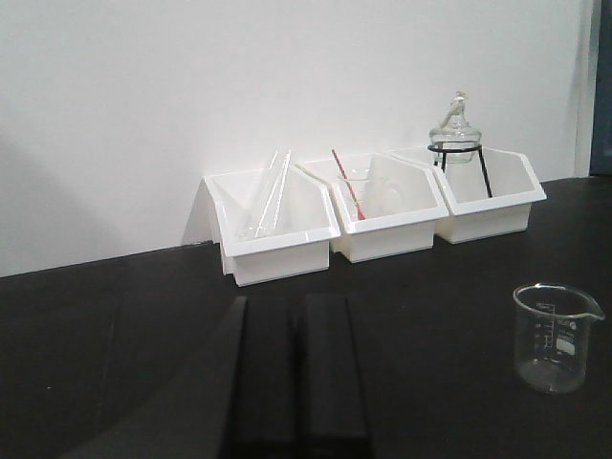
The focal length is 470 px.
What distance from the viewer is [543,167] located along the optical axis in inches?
38.08

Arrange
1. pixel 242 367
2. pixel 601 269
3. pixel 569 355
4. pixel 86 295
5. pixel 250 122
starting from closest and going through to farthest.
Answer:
pixel 242 367
pixel 569 355
pixel 601 269
pixel 86 295
pixel 250 122

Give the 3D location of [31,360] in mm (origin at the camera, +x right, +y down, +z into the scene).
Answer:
(-277, 160, 498)

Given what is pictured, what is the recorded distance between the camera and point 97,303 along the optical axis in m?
0.613

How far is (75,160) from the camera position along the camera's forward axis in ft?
2.360

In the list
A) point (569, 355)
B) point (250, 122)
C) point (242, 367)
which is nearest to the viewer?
point (242, 367)

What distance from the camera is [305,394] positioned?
8.0 centimetres

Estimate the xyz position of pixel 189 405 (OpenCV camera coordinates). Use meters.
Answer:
(-0.016, 0.031, 0.073)

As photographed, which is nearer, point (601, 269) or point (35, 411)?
point (35, 411)

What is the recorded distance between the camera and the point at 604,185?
91.5 centimetres

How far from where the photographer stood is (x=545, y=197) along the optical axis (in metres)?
0.691

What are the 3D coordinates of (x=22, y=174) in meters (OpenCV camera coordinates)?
(-0.404, -0.049, 0.705)

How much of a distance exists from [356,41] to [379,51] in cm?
4.5

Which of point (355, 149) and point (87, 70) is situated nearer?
point (87, 70)

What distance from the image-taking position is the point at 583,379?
383 millimetres

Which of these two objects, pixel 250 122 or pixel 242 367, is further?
pixel 250 122

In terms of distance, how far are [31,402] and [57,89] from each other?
44.7 cm

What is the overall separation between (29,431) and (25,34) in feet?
1.735

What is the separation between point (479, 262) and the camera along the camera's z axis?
62.9cm

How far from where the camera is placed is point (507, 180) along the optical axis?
2.445 feet

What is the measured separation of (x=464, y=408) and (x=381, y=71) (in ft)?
1.956

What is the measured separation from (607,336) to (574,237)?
0.268m

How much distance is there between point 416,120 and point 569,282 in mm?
408
